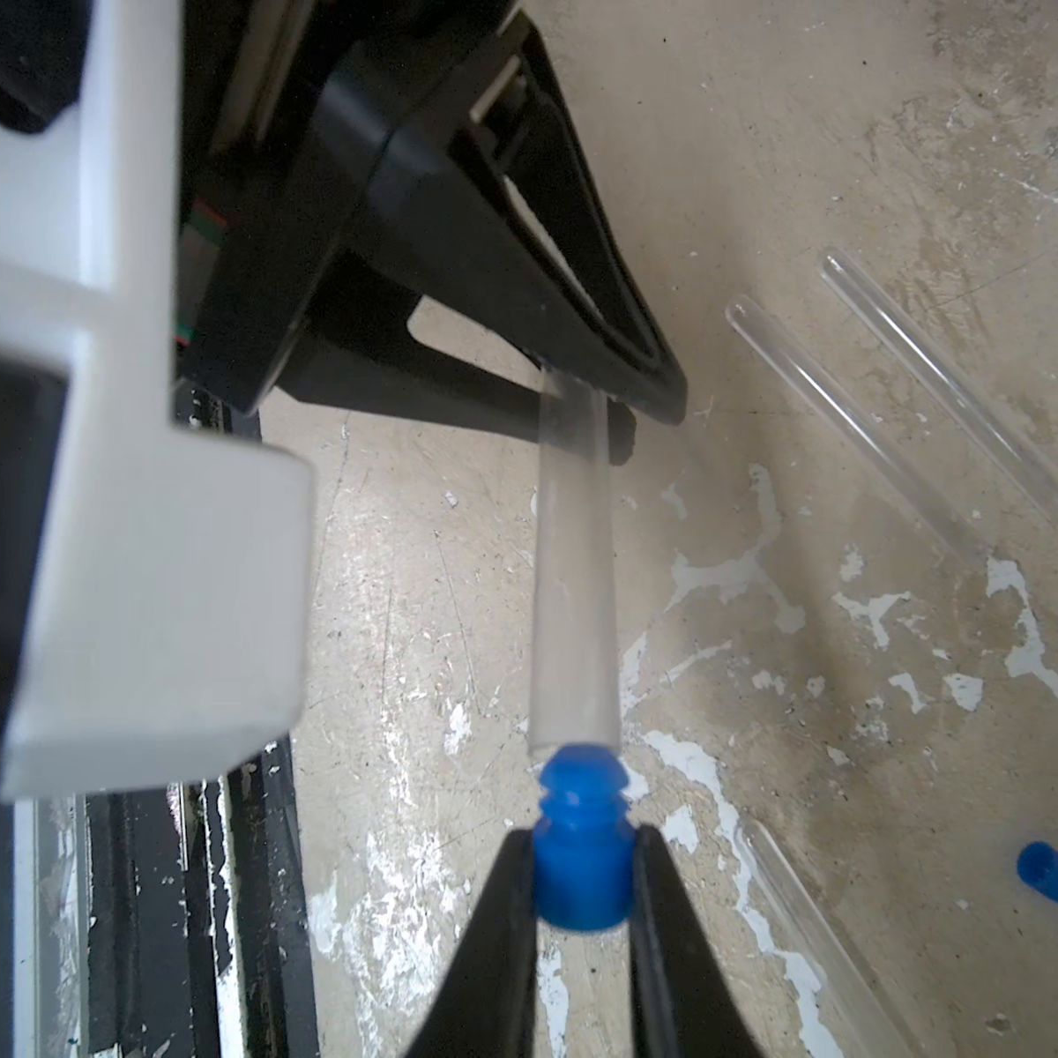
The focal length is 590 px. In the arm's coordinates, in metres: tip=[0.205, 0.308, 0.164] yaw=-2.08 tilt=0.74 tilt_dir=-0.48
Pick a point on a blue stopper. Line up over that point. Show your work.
Blue stopper: at (580, 861)
Where the gripper would land: (579, 865)
Gap right in the picture ≈ 0.000 m
Gap up in the picture ≈ 0.004 m
Picture right, in the arm's axes = (cos(yaw), sin(yaw)) = (cos(-2.08), sin(-2.08)) = (-0.487, -0.873)
Picture up, in the arm's axes = (-sin(yaw), cos(yaw)) = (0.873, -0.487)
Move = gap right × picture right + gap up × picture up = 0.000 × (-0.487, -0.873) + 0.004 × (0.873, -0.487) = (0.003, -0.002) m
New position = tip + move = (0.205, 0.308) + (0.003, -0.002) = (0.208, 0.306) m
Length of the move = √(0.003² + (-0.002)²) = 0.004 m
Lined up to begin with (within 0.02 m)? 0.004 < 0.02, so yes
